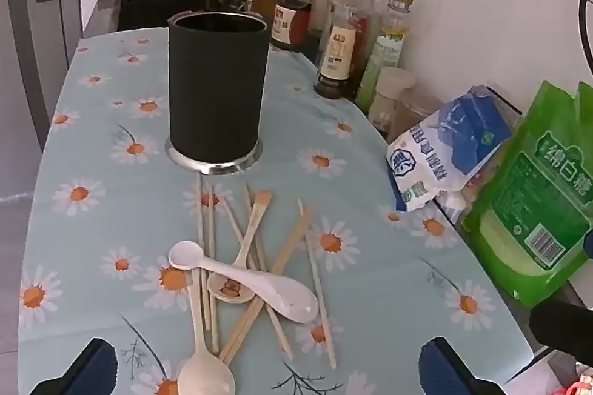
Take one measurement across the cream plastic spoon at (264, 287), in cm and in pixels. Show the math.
Real size ≈ 14.2 cm
Edges: (173, 246), (317, 311)
Apparent size = √((317 − 173)² + (311 − 246)²) = 158 px
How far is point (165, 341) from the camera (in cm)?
28.1
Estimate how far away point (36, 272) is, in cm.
30.3
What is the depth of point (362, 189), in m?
0.434
